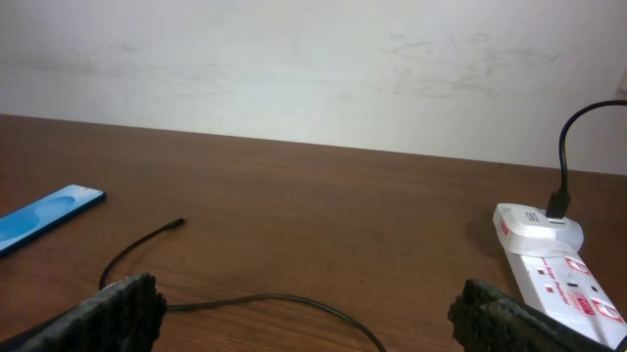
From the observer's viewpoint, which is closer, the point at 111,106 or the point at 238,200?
the point at 238,200

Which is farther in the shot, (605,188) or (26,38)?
(26,38)

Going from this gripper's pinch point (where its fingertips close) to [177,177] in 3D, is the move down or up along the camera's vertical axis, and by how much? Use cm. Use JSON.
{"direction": "up", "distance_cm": 3.1}

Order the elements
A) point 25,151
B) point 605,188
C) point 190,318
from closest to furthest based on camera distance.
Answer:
point 190,318
point 605,188
point 25,151

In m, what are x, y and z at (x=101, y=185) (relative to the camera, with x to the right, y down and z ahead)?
(-0.333, 0.016, 0.502)

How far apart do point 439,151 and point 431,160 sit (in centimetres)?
3.1

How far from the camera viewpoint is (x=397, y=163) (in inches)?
22.64

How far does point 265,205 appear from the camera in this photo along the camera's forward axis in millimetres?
453

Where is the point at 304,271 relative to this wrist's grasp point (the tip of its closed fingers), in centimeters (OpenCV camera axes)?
(-0.7, 6.9, 24.7)

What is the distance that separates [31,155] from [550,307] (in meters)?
0.822

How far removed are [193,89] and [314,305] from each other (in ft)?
1.746

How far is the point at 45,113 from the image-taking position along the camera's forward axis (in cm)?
78.6

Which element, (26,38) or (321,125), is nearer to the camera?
(321,125)

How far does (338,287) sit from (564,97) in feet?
1.620

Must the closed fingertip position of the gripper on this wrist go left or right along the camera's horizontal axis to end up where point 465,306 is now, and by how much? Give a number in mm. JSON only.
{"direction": "right", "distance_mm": 45}

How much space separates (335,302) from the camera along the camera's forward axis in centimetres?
30.6

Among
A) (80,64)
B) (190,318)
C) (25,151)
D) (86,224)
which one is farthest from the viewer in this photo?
(80,64)

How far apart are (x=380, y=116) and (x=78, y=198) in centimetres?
50.8

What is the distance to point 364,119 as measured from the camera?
608mm

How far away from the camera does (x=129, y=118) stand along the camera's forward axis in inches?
28.91

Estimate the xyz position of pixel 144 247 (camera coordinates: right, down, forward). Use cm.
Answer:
(-19.6, 8.6, 37.3)

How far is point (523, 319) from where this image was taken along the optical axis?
0.068 metres

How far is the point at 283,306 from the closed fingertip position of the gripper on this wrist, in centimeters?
22.7

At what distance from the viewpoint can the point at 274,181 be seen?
1.697ft

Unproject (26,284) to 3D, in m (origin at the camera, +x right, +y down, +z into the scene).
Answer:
(-0.292, 0.112, 0.324)

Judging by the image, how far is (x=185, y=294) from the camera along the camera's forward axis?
0.312 metres

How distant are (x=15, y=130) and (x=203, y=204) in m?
0.596
